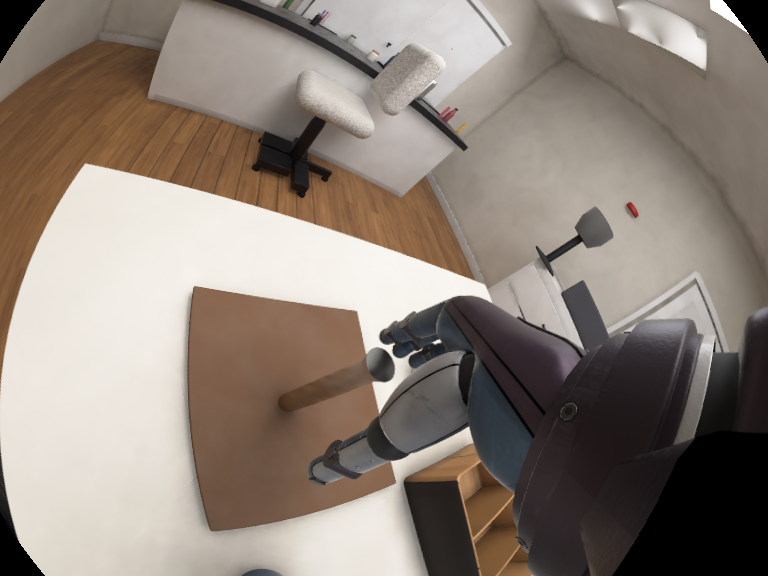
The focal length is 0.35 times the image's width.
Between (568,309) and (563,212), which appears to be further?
(563,212)

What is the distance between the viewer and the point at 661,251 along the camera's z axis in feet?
4.705

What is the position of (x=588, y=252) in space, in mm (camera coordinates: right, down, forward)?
(1930, -335, 2004)

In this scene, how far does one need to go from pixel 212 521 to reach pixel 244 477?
0.056 metres

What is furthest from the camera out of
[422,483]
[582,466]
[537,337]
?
[422,483]

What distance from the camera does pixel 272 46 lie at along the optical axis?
3.586ft

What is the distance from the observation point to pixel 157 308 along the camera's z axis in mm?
203

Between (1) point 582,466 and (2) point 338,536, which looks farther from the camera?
(2) point 338,536

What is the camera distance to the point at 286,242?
14.45 inches

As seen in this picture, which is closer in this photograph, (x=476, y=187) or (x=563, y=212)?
(x=563, y=212)

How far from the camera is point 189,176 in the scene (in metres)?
1.079

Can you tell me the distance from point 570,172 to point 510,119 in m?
1.187

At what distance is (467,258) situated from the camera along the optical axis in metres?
3.005

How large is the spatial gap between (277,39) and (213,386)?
6.285 feet

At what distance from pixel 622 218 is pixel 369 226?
235.8cm

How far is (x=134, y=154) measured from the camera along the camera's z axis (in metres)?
0.856

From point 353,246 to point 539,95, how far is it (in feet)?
12.264

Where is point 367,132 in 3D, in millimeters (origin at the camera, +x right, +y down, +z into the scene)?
(-95, -892, 1360)

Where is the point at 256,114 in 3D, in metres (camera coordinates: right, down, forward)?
(-0.919, -1.250, 1.498)

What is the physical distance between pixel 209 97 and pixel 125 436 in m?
2.068

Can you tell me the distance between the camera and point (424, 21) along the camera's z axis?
1708mm

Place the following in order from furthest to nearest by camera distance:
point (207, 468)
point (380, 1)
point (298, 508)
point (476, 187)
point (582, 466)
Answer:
point (476, 187) → point (380, 1) → point (298, 508) → point (207, 468) → point (582, 466)

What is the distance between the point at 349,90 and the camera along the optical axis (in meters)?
1.536
